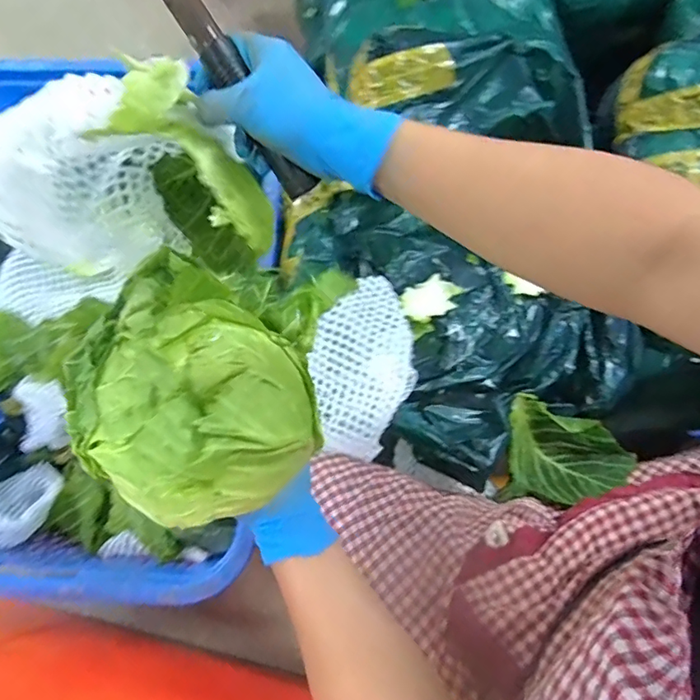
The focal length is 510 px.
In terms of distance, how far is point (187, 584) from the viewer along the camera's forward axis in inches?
23.61

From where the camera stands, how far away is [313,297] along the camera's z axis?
0.359 m

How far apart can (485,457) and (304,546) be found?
245 mm

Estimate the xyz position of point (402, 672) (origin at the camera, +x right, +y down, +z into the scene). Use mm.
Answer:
(35, 213, 338)

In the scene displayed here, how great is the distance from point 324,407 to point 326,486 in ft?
0.283

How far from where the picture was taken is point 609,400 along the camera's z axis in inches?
24.57

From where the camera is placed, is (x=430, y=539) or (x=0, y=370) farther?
(x=0, y=370)

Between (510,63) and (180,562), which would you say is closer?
(510,63)

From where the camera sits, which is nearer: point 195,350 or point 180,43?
point 195,350

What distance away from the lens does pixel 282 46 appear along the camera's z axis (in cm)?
33.7

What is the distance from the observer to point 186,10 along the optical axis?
13.30 inches

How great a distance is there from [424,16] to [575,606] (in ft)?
2.867

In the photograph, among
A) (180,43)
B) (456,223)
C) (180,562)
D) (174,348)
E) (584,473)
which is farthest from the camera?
(180,43)

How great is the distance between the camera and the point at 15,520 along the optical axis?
775mm

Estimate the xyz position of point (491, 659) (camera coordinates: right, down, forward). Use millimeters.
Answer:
(117, 255, 423)

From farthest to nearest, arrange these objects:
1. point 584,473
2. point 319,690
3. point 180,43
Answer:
point 180,43 → point 584,473 → point 319,690

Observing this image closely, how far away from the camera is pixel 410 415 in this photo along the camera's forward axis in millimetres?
602

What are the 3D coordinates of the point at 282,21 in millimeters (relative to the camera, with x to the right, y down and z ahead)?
(-179, -876, 1366)

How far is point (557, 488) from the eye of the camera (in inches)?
24.83

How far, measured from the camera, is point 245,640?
96.4cm

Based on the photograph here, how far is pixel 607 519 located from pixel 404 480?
196 mm

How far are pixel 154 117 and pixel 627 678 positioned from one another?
1.346 feet

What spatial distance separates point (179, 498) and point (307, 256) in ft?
1.293
